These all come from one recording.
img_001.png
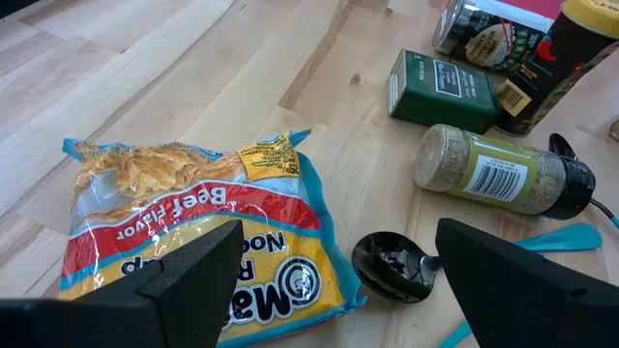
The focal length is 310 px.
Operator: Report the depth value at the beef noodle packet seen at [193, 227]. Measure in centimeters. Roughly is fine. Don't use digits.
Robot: Fourteen centimetres.
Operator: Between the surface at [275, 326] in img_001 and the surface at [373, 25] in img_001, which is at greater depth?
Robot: The surface at [373, 25] in img_001.
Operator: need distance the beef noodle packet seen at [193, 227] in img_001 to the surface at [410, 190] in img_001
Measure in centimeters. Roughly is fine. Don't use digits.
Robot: Fifteen centimetres.
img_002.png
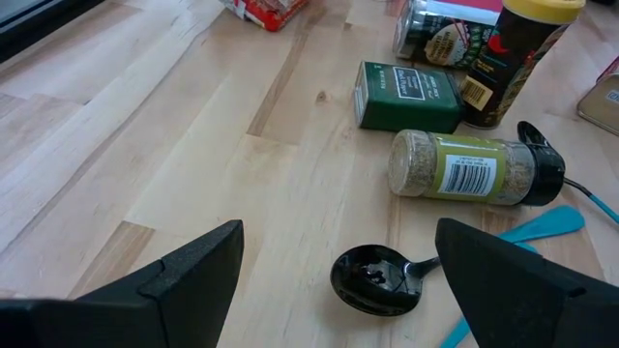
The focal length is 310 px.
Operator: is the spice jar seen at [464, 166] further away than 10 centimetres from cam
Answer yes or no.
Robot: Yes.
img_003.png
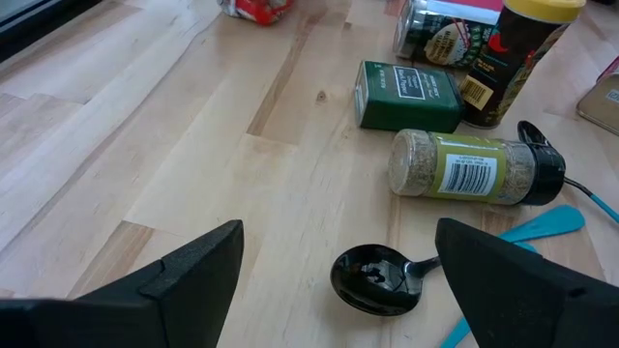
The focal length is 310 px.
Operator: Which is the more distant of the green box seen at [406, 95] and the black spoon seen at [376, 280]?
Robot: The green box.
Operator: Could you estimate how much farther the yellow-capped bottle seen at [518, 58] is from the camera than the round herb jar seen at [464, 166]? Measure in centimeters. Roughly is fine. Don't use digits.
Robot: Four centimetres.
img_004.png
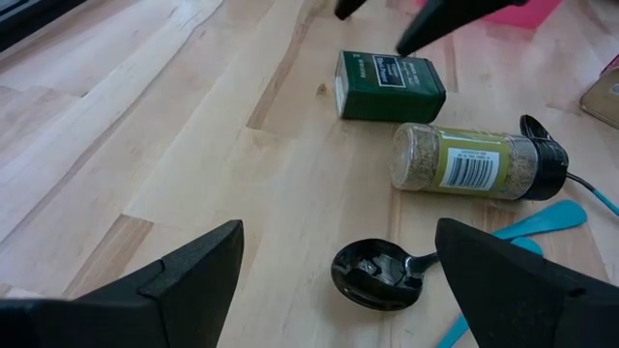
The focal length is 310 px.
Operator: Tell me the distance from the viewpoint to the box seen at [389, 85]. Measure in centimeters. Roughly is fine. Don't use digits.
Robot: Twenty-four centimetres.
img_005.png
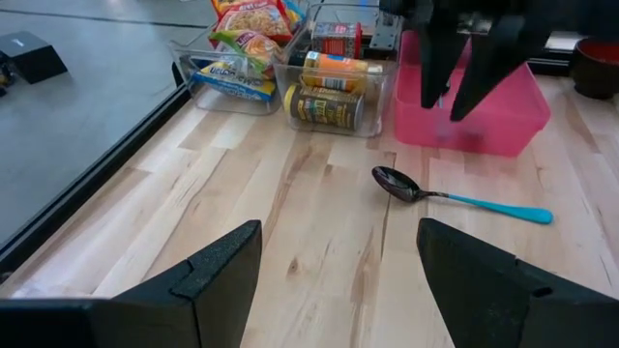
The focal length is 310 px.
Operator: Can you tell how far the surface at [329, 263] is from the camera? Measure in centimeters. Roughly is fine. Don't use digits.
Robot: Thirty-one centimetres.
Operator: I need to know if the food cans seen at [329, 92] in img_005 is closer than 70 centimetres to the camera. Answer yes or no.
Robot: Yes.
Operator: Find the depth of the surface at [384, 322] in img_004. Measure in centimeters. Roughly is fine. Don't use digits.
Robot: Seventeen centimetres.
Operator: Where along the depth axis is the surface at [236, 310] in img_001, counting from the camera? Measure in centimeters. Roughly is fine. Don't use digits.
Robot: Thirteen centimetres.
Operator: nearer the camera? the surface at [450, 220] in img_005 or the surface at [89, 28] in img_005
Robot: The surface at [450, 220] in img_005.
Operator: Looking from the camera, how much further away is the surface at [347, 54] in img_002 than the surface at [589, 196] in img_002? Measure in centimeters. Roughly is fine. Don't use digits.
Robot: Ten centimetres.
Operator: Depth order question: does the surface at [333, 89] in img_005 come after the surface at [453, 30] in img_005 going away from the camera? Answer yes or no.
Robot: Yes.
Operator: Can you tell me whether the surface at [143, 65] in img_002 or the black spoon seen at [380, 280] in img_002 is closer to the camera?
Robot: The black spoon seen at [380, 280] in img_002.
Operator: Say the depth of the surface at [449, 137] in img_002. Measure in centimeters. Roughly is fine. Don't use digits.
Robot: Twenty centimetres.
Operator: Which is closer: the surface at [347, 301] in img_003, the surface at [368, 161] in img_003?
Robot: The surface at [347, 301] in img_003.
